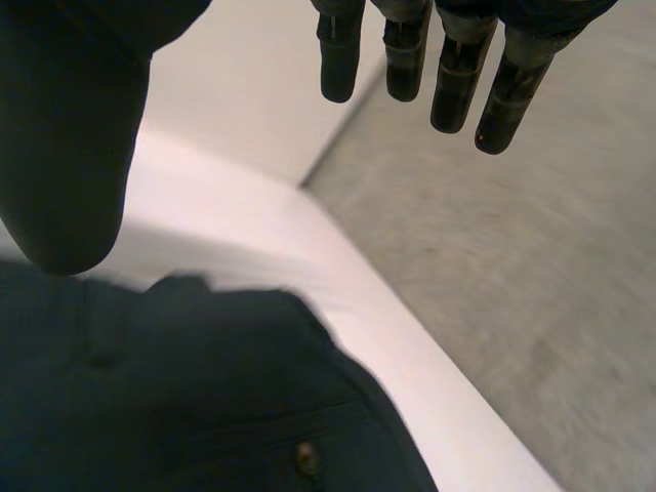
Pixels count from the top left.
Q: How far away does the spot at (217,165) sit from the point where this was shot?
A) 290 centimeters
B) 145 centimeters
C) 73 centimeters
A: C) 73 centimeters
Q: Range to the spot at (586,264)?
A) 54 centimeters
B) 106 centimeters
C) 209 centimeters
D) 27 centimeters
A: A) 54 centimeters
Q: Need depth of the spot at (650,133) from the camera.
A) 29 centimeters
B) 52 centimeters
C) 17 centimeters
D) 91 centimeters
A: B) 52 centimeters
